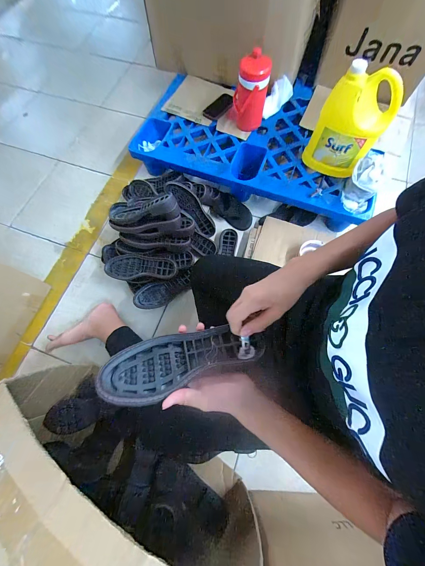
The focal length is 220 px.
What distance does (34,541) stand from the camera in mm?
309

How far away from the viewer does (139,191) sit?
92.2cm

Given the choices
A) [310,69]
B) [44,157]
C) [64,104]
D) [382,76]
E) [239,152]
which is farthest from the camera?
[64,104]

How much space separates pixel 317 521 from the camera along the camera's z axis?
1.645 feet

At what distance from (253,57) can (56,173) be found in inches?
38.36

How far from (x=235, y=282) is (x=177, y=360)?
0.352 metres

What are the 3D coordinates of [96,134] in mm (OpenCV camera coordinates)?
(-719, -919, 1378)

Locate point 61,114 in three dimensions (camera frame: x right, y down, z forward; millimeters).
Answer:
(-857, -960, 1271)

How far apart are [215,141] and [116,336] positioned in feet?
2.875

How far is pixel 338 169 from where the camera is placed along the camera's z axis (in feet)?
2.625

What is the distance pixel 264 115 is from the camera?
976mm

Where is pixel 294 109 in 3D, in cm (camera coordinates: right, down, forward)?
(36.0, -75.8, 97.5)

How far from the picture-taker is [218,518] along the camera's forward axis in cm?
57.7

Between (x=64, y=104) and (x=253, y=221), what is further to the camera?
(x=64, y=104)

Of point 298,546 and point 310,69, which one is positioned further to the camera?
point 310,69

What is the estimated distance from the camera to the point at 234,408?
31.4cm

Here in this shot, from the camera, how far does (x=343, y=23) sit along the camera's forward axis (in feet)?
2.623

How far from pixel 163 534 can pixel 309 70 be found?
1.715 meters

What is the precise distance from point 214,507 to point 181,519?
0.297 ft

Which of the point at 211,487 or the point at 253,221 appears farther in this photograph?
the point at 253,221

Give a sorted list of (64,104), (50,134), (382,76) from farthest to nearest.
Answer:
(50,134) → (64,104) → (382,76)

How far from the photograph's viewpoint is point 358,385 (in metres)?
0.228

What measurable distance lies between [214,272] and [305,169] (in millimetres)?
593
